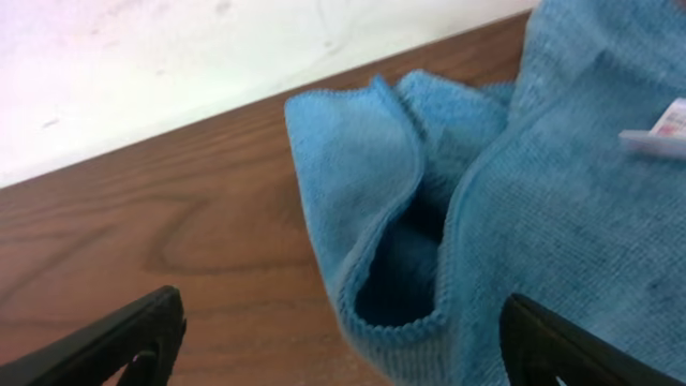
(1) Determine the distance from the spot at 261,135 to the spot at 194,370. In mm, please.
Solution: 137
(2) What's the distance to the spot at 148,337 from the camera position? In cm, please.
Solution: 7.8
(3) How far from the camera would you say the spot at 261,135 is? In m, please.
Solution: 0.222
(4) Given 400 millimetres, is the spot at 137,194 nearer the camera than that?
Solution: yes
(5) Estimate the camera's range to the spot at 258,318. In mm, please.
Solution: 174
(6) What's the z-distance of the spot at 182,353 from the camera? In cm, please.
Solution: 18.0
